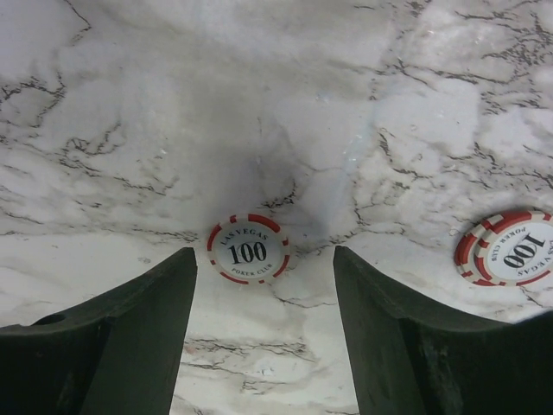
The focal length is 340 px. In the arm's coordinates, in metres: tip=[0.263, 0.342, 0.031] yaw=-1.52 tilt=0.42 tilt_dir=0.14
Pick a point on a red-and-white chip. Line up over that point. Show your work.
Red-and-white chip: pixel (248, 248)
Spot straight below the gripper: (267, 235)
Error right in the image ≈ -0.009 m
Error up in the image ≈ -0.008 m
Image right, in the arm's axes = (cos(yaw), sin(yaw)) = (cos(-1.52), sin(-1.52)) = (0.051, -0.999)
Image up, in the arm's axes = (-sin(yaw), cos(yaw)) = (0.999, 0.051)
Move = error right × image right + error up × image up = -0.009 × (0.051, -0.999) + (-0.008) × (0.999, 0.051) = (-0.008, 0.009) m
Target = tip + move = (0.263, 0.342) + (-0.008, 0.009) = (0.255, 0.351) m
Length of the move = √((-0.008)² + 0.009²) = 0.012 m
Lined up already (within 0.02 m)? 0.012 < 0.02, so yes
